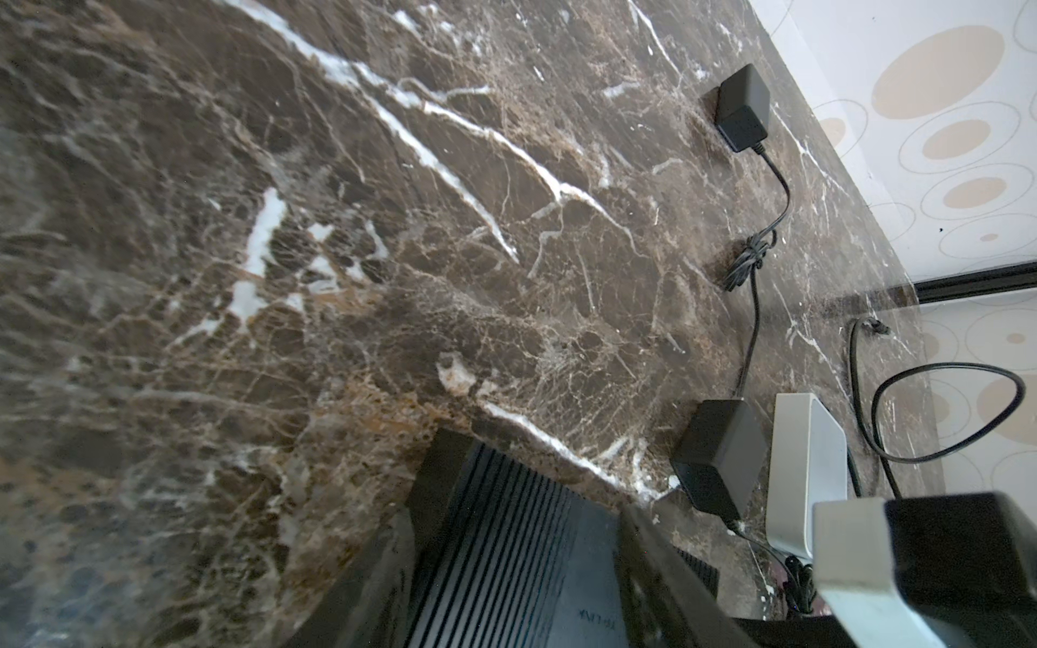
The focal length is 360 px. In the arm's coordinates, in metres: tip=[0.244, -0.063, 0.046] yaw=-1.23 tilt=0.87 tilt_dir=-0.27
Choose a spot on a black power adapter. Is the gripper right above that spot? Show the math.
Black power adapter: pixel (719, 454)
Where the gripper would land: (473, 515)
Offset right in the picture: about 0.136 m
Offset up in the picture: about 0.008 m
Picture right, in the arm's axes = (cos(yaw), sin(yaw)) = (cos(-1.23), sin(-1.23)) = (0.334, -0.942)
Picture up, in the arm's axes = (-sin(yaw), cos(yaw)) = (0.942, 0.334)
Move = offset right * picture right + offset up * picture up = 0.136 * (0.334, -0.942) + 0.008 * (0.942, 0.334) = (0.053, -0.125) m
Target = tip + move = (0.244, -0.063) + (0.053, -0.125) = (0.297, -0.188) m
Distance to move = sqrt(0.053^2 + (-0.125)^2) = 0.136 m
Lined up (within 0.02 m)? 0.136 >= 0.02, so no
